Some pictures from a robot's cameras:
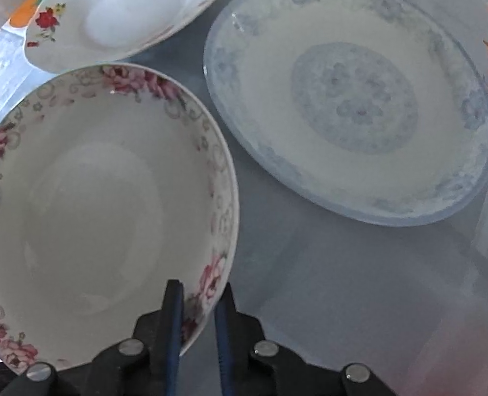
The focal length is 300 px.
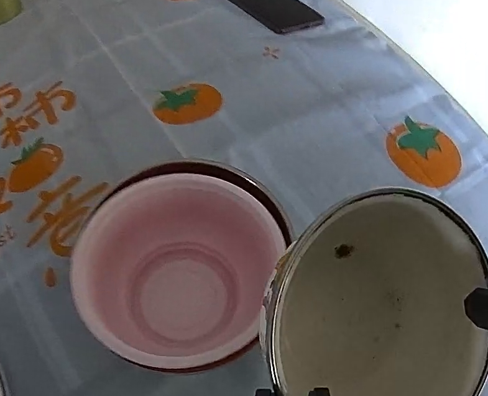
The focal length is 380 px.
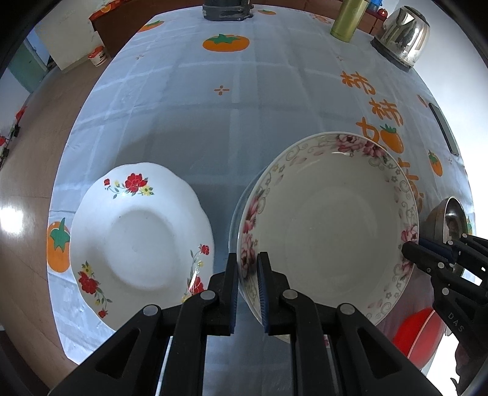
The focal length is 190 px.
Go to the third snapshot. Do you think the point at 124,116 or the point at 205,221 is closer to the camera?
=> The point at 205,221.
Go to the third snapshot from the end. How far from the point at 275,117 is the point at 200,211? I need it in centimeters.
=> 7 cm.
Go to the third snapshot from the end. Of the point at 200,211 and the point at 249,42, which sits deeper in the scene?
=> The point at 249,42.
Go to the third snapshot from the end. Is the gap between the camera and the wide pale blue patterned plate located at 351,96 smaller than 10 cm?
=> No.
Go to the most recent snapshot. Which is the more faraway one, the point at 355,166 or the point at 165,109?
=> The point at 165,109.
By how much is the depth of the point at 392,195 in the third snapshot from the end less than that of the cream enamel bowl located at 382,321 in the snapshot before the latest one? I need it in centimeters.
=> 2 cm.
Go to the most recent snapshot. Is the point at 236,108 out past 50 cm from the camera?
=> No.
